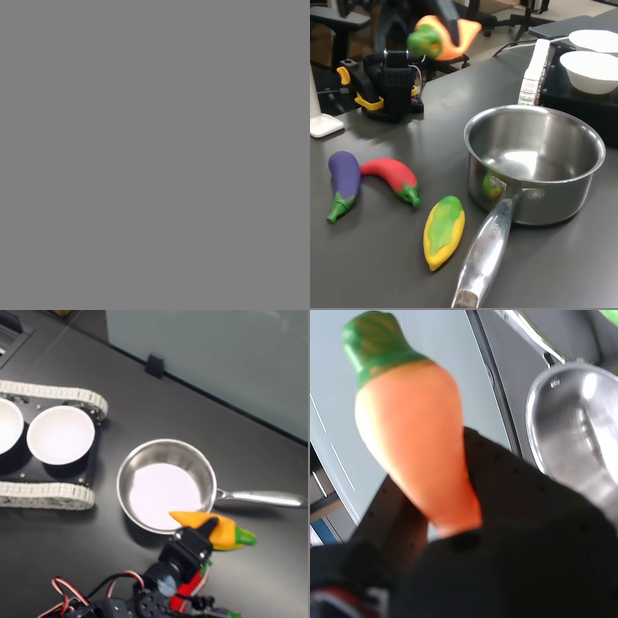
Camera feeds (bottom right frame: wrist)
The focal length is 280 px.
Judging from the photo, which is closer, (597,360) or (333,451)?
(597,360)

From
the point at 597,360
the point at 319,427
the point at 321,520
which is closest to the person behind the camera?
the point at 597,360

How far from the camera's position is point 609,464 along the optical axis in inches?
13.79

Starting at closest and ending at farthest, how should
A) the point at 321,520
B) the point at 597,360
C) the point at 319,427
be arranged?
1. the point at 597,360
2. the point at 319,427
3. the point at 321,520

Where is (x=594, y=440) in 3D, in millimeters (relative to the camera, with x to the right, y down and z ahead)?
(186, -34, 360)

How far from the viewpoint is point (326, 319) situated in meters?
0.35

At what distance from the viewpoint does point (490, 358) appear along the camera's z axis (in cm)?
49.0

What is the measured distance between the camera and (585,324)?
27.5cm

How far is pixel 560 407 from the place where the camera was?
0.34 meters

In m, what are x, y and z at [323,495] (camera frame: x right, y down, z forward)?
(-1.790, 0.393, 3.138)

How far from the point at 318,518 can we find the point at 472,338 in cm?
330.5

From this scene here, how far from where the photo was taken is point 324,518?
119.80 inches

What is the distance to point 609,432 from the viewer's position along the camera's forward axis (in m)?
0.33

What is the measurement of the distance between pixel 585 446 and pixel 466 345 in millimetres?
285

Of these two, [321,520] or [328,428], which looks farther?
[321,520]

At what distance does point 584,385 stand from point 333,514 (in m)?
3.34

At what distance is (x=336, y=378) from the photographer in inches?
15.73

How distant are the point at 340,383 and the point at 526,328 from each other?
31.1 cm

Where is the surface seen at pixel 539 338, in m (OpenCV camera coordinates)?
(0.078, -0.131, 0.254)

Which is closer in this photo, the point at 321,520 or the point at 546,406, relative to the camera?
the point at 546,406

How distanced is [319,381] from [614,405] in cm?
44.4

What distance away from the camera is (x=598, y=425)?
346mm

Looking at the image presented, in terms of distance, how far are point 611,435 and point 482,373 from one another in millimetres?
280
